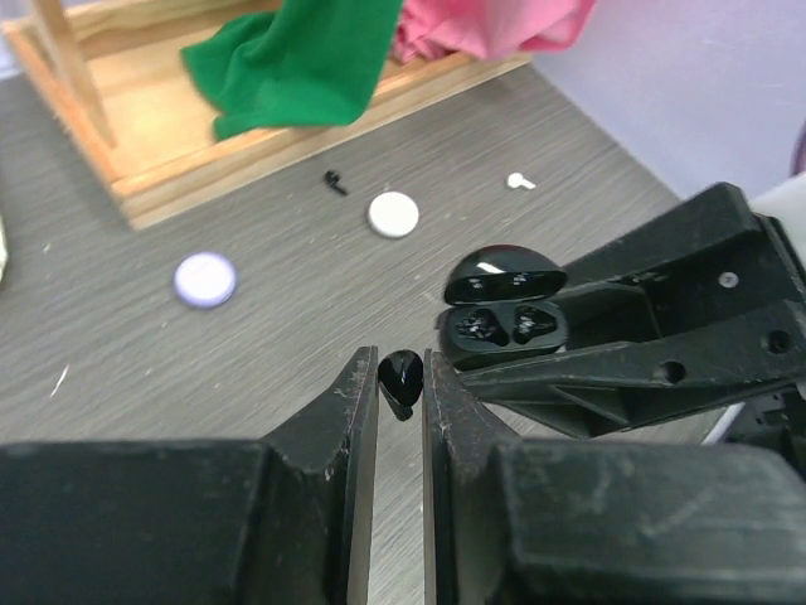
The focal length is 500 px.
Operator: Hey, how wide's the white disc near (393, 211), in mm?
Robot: ~51 mm
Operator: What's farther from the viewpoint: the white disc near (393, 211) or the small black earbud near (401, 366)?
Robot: the white disc
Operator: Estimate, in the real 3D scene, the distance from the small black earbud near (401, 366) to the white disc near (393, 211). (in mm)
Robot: ~372 mm
